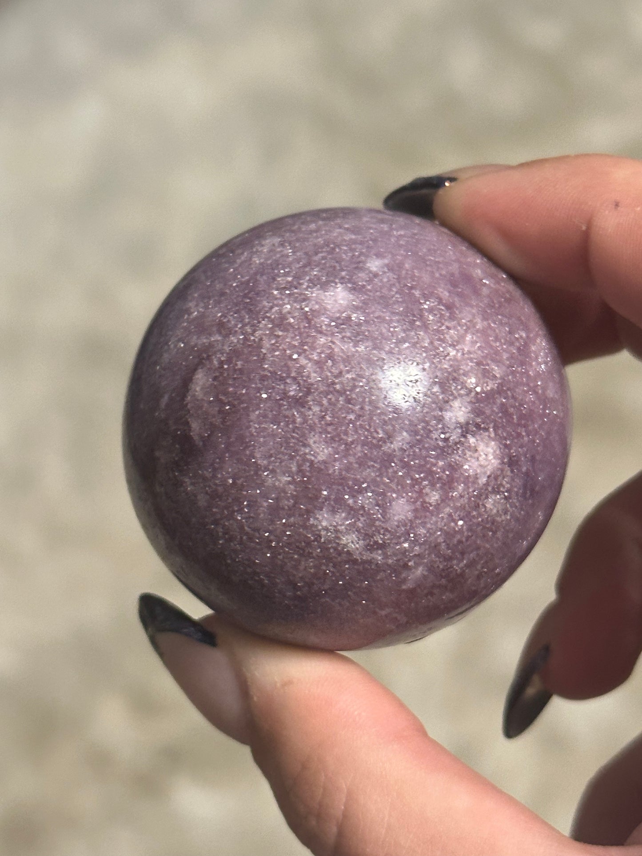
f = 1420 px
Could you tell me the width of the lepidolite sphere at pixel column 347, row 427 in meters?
0.050 metres
